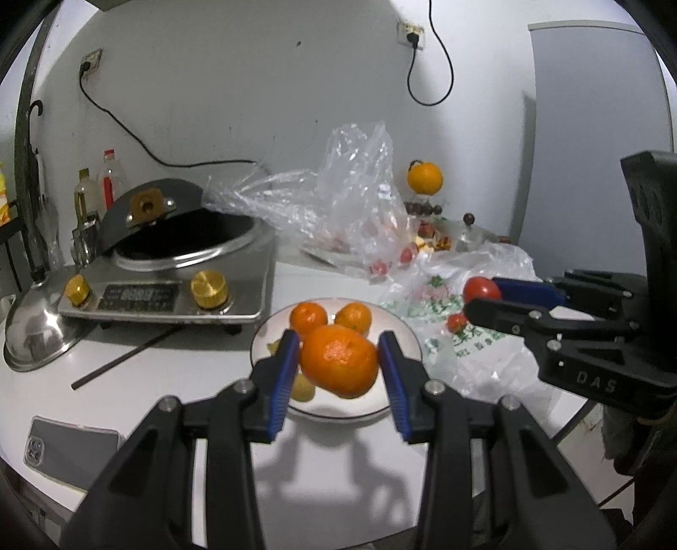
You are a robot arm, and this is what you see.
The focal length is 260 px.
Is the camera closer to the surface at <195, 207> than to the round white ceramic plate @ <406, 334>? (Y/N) N
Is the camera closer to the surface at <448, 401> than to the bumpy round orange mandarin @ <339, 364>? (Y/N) Y
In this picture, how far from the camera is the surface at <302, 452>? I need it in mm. roughly 178 millimetres
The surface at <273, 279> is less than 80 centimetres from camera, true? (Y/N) Y
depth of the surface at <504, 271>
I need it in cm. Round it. roughly 37 centimetres
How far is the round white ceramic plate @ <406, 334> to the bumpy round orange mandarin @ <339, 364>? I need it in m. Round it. roughly 0.19 metres
